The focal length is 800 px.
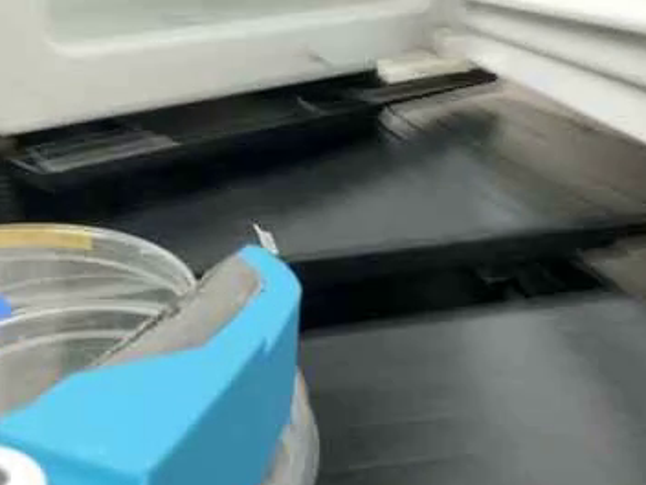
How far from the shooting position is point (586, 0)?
32.6 centimetres

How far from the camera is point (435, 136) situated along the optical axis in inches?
18.58

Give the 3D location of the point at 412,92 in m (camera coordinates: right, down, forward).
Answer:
(0.053, -0.090, 0.482)

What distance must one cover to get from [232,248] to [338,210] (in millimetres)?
60

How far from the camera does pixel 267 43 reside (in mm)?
451

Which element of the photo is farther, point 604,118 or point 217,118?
point 217,118

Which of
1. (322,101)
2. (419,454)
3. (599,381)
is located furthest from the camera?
(322,101)

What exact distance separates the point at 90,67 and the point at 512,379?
0.26 meters

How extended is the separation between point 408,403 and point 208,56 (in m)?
0.27

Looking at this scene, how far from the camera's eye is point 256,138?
413 millimetres

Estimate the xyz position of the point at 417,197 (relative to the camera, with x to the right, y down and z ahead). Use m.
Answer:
(0.043, -0.021, 0.372)

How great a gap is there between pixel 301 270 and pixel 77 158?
0.412ft

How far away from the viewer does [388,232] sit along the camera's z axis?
0.33 m

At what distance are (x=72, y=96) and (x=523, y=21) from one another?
0.739 feet

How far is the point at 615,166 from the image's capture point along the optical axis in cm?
39.9

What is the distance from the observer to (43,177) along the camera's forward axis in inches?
13.38

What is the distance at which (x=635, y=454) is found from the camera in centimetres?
18.5

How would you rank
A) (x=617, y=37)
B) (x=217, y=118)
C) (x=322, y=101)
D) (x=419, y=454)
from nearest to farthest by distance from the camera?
1. (x=419, y=454)
2. (x=617, y=37)
3. (x=217, y=118)
4. (x=322, y=101)

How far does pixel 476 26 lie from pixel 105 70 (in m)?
0.23

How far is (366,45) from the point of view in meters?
0.51

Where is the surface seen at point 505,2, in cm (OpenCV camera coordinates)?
(9.2, -12.3, 41.4)

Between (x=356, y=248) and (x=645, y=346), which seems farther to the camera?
(x=356, y=248)

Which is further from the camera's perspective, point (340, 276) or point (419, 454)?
point (340, 276)
